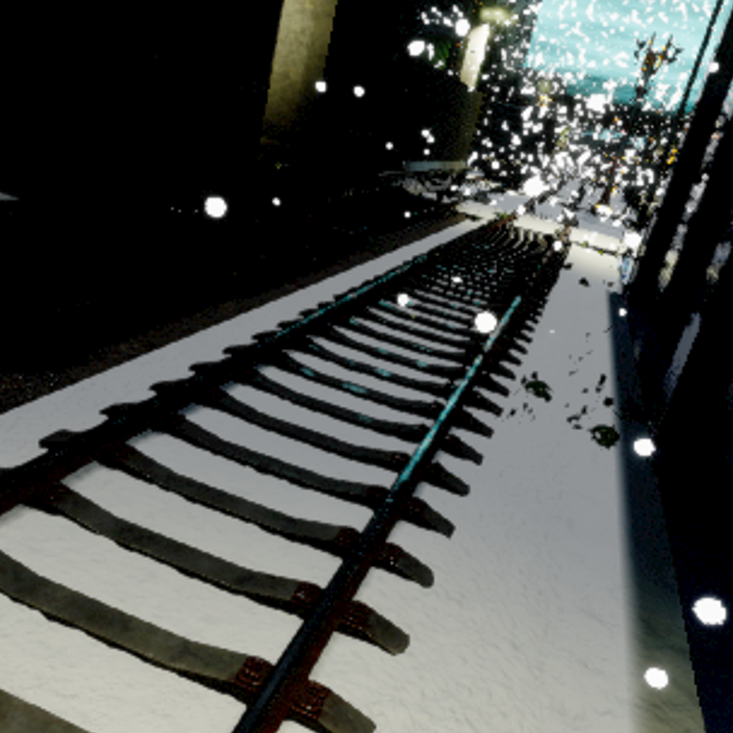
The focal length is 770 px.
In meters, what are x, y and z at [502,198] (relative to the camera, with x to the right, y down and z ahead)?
(6.99, -8.67, 41.07)

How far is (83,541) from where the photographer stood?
4.58 meters

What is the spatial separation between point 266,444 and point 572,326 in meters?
9.44

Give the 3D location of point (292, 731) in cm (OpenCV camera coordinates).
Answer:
(-35, 172, 354)

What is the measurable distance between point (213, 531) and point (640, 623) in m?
3.07

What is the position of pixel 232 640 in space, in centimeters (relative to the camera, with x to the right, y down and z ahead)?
(-73, 148, 407)

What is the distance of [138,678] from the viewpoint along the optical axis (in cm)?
366

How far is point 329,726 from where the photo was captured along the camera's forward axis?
141 inches

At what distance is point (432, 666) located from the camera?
4.31 m

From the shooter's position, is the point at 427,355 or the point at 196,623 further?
the point at 427,355

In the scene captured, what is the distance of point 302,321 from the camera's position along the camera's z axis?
9.20 meters

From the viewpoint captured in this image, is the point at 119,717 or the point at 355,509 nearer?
the point at 119,717

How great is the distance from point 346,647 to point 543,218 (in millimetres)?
32984

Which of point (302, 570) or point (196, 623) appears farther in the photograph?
point (302, 570)

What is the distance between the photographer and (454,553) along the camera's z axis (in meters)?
5.54

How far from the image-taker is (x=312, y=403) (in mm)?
7488

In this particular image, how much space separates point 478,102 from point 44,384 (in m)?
24.8

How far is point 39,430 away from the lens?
5.89m

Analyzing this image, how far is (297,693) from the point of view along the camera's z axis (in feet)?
12.0

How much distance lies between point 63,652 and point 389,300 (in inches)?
369

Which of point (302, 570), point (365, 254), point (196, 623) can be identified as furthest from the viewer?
point (365, 254)

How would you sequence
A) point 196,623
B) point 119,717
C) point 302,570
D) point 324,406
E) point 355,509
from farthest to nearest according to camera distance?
point 324,406
point 355,509
point 302,570
point 196,623
point 119,717

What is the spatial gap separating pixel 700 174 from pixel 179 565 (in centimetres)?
1570
